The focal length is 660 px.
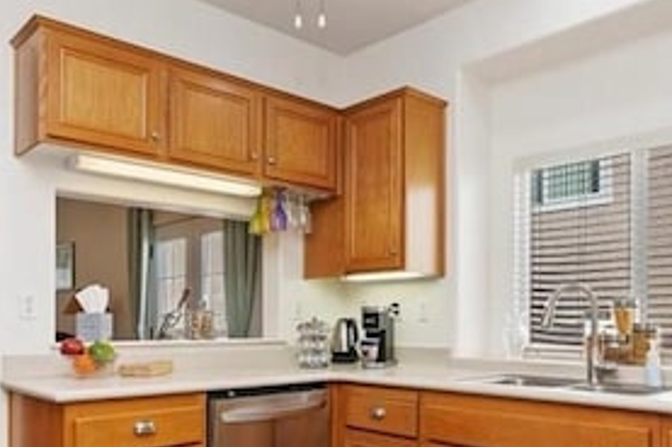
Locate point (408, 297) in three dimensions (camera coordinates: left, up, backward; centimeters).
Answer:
(-38, -41, -346)

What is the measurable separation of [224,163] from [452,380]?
1.40 meters

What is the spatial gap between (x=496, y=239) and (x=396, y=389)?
110 centimetres

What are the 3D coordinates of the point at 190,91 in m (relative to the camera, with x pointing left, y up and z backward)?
(0.64, 0.56, -3.00)

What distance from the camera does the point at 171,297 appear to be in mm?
3697

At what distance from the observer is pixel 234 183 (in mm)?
3284

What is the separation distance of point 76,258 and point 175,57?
46.0 inches

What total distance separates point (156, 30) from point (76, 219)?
0.97 metres

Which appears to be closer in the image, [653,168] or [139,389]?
[139,389]

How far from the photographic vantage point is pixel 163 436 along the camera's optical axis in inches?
91.5

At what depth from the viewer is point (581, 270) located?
120 inches

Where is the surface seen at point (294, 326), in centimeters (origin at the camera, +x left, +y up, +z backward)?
(23, -58, -359)

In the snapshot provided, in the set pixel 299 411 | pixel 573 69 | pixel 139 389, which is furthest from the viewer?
pixel 573 69

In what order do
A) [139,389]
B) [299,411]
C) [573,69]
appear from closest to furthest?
[139,389] → [299,411] → [573,69]

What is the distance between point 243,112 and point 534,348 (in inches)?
69.8

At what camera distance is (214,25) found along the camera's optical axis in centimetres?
348

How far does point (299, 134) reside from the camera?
3382mm

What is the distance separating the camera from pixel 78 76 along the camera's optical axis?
2643 millimetres

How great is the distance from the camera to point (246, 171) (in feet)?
10.3

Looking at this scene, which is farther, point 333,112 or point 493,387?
point 333,112

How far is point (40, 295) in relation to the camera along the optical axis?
2.73 m

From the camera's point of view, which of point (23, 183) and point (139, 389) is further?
point (23, 183)

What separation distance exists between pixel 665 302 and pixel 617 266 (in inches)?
10.4
